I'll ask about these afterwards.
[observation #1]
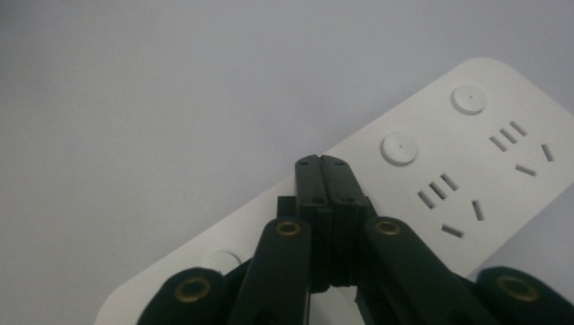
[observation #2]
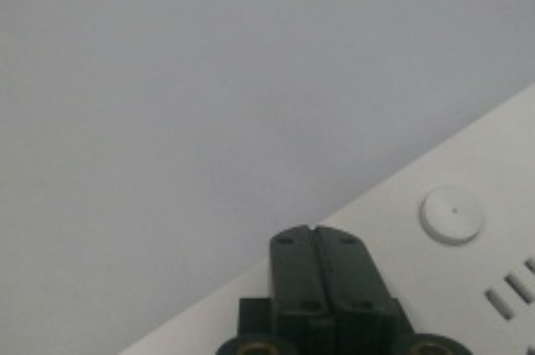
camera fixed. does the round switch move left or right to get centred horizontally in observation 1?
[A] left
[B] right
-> A
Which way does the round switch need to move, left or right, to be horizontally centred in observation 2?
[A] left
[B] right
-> A
